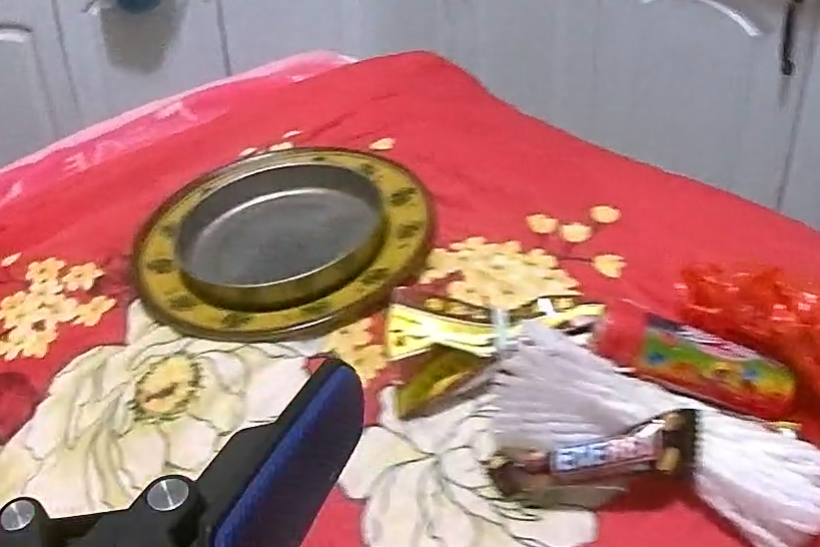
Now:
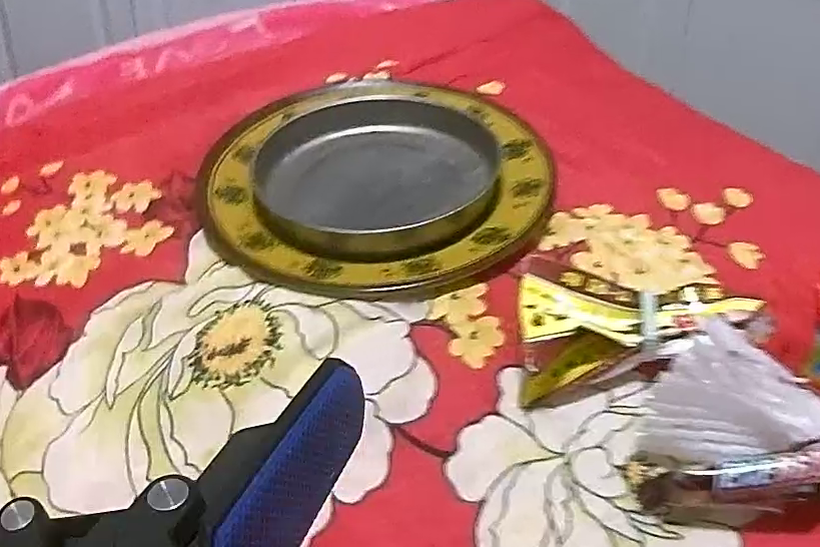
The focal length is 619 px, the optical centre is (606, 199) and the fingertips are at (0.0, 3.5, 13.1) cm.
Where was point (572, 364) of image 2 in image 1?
[438, 377]
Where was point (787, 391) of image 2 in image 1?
[615, 380]
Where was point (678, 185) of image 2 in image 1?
[547, 210]
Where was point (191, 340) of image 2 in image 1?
[132, 388]
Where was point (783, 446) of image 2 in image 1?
[616, 430]
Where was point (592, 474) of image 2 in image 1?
[458, 469]
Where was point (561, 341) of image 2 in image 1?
[420, 357]
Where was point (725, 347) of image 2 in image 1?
[546, 346]
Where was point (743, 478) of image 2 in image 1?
[577, 460]
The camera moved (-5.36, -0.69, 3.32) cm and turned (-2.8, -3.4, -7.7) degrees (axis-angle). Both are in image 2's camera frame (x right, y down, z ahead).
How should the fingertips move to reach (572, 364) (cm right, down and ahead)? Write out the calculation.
Same point in image 1: (438, 377)
Lens distortion: too large to triangulate
Estimated depth: about 22.7 cm
Right of the camera: about -1.3 cm
Down from the camera: about 6.2 cm
From the fingertips = (right, down, depth) - fingertips = (-1.3, 6.2, 22.7) - (0.0, 3.5, 13.1) = (-1.3, 2.7, 9.6) cm
Between the fingers? no
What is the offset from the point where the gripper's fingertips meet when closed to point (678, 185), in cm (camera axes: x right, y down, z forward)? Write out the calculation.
Same point in image 1: (547, 210)
Lens distortion: small
Without the rotation = (547, 210) rotated by (2.8, 3.4, 7.7) degrees = (585, 174)
Shift in x = 585 - 678 = -93 px
Pixels from centre = 585 - 606 = -21 px
Depth = (focal length * move right - pixels from centre * move ahead) / shift = (619 * (-5.36) - (-21) * 3.32) / (-93) = (-3317.84 - (-69.72)) / (-93) = -3248.12 / (-93) = 34.9 cm
Right of the camera = (x - centre x) * depth / focal length = (678 - 606) * 34.9 / 619 = 4.1 cm
Down from the camera = (y - centre y) * depth / focal length = (185 - 199) * 34.9 / 619 = -0.8 cm
From the fingertips = (right, down, depth) - fingertips = (4.1, -0.8, 34.9) - (0.0, 3.5, 13.1) = (4.1, -4.3, 21.8) cm
Between the fingers? no
